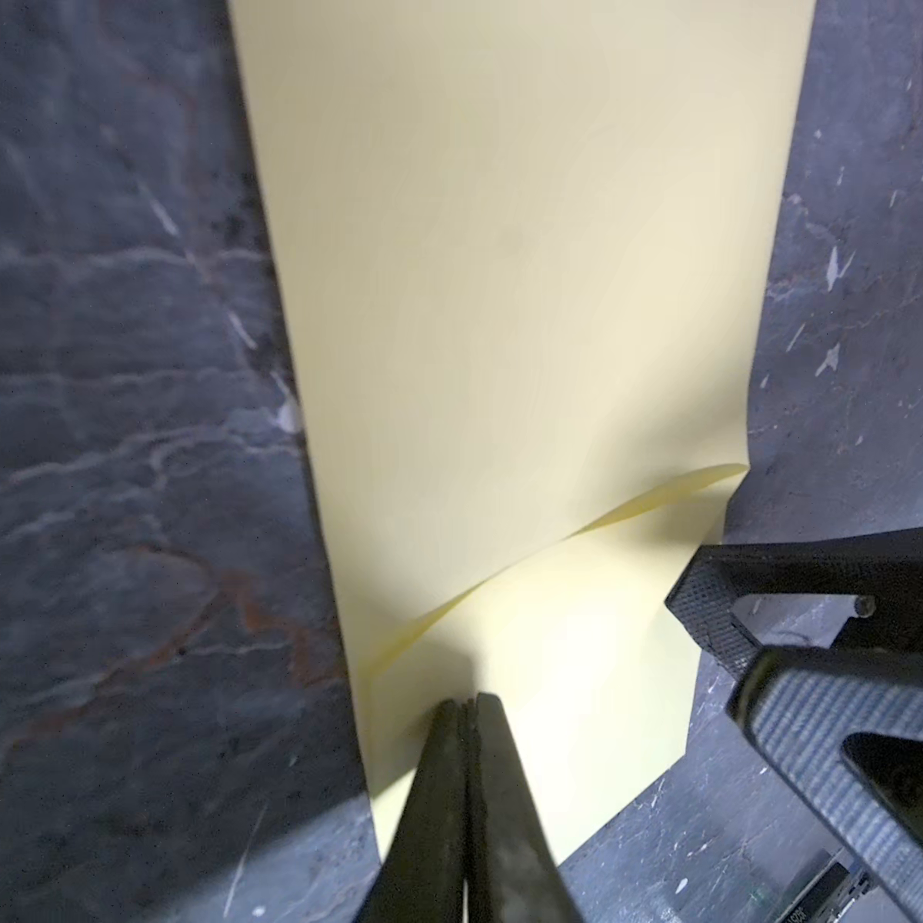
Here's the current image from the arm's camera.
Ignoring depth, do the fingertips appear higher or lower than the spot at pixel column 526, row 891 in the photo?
The fingertips are higher in the photo.
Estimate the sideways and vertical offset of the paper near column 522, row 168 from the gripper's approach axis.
Shift 8 mm right and 87 mm up.
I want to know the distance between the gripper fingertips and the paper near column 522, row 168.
88 mm from the fingertips.
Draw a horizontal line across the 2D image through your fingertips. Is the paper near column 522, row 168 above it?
Yes.
